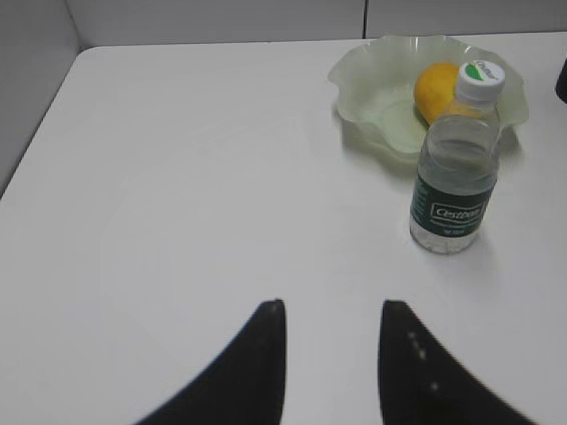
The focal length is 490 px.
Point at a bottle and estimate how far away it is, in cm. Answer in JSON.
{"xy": [457, 171], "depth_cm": 37.1}
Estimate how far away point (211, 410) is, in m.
0.073
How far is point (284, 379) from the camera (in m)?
0.112
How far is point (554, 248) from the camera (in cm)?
44.5
